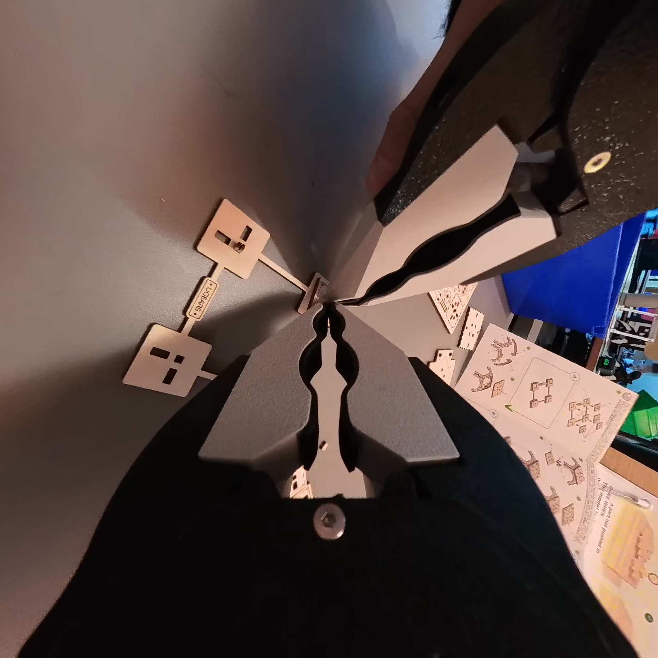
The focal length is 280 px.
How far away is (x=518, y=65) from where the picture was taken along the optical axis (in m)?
0.06

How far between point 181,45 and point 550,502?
434 millimetres

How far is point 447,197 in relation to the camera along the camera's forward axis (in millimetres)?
91

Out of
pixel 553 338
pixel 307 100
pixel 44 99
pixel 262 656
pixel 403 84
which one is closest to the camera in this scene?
pixel 262 656

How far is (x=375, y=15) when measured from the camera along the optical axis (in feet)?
0.49

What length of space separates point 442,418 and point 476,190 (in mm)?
72

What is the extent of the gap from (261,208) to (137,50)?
0.201 feet

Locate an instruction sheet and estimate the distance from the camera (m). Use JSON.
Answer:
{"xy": [534, 409], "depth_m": 0.313}

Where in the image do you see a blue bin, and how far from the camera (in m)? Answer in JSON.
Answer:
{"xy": [569, 284], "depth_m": 0.297}

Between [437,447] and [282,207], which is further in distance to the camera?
[282,207]

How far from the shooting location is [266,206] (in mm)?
131

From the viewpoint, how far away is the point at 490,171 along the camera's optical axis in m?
0.08

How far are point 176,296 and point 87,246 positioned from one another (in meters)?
0.03

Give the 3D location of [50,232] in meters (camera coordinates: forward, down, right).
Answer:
(0.087, -0.030, -0.088)

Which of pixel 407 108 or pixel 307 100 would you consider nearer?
pixel 407 108

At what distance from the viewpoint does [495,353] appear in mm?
327

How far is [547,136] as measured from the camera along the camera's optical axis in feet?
0.25

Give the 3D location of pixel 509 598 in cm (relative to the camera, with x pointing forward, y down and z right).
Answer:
(4.1, 4.0, 2.7)

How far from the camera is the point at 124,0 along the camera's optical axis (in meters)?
0.09
